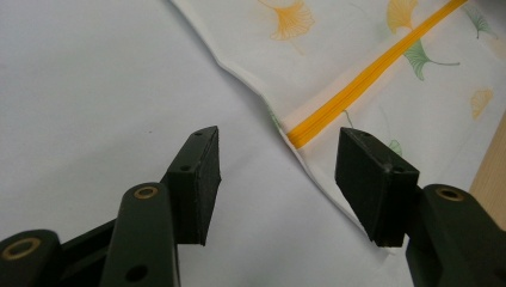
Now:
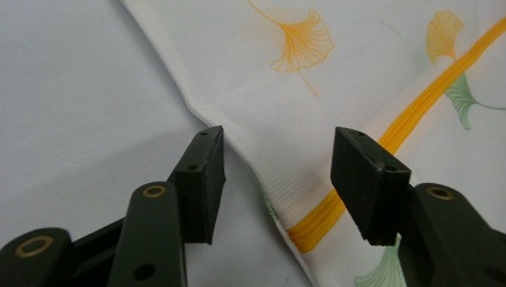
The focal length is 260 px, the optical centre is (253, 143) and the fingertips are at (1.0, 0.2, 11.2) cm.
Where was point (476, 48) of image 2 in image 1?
[430, 20]
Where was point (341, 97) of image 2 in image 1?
[321, 56]
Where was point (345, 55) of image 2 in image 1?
[323, 28]
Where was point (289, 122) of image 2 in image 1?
[285, 73]
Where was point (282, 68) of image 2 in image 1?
[277, 38]
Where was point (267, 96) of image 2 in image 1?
[269, 56]
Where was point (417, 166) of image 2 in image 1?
[380, 105]
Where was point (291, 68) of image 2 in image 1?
[284, 38]
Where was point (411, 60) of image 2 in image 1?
[375, 30]
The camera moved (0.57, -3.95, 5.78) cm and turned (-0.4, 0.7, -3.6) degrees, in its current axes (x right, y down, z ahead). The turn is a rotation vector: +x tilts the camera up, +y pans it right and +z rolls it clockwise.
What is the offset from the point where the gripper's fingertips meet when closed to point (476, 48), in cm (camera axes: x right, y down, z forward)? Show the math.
Match in image 1: (430, 20)
Lens distortion: small
Corrected for the turn = (430, 20) rotated by (0.4, -0.7, 3.6) degrees = (433, 30)
Parallax in x = 433 − 476 = -43 px
Pixels from centre = 433 − 253 = 180 px
Depth = (focal length × move right − pixels from centre × move ahead) / parallax = (260 × 0.57 − 180 × 5.78) / (-43) = (148.2 − 1040.4) / (-43) = -892.2 / (-43) = 20.7 cm
Right of the camera ≈ 18.0 cm
Down from the camera ≈ -7.7 cm
From the fingertips = (right, down, depth) − fingertips = (18.0, -7.7, 20.7) − (1.0, 0.2, 11.2) = (17.0, -7.9, 9.5) cm
Between the fingers? no
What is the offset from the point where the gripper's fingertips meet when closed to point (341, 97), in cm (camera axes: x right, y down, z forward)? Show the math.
Match in image 1: (321, 56)
Lens distortion: small
Corrected for the turn = (321, 56) rotated by (0.4, -0.7, 3.6) degrees = (323, 59)
Parallax in y = 59 − 97 = -38 px
Pixels from centre = 59 − 143 = -84 px
Depth = (focal length × move down − pixels from centre × move ahead) / parallax = (260 × (-3.95) − (-84) × 5.78) / (-38) = (-1027 − (-485.52)) / (-38) = -541.48 / (-38) = 14.2 cm
Right of the camera = (x − centre x) × depth / focal length = (341 − 253) × 14.2 / 260 = 4.8 cm
Down from the camera = (y − centre y) × depth / focal length = (97 − 143) × 14.2 / 260 = -2.5 cm
From the fingertips = (right, down, depth) − fingertips = (4.8, -2.5, 14.2) − (1.0, 0.2, 11.2) = (3.8, -2.7, 3.0) cm
Between the fingers? no
